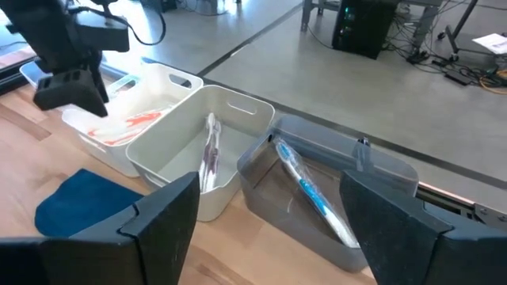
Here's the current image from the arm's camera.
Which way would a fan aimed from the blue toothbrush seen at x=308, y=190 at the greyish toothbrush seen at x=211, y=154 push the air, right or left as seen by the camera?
left
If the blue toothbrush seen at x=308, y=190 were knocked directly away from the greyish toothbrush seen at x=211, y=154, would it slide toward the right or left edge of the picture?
right
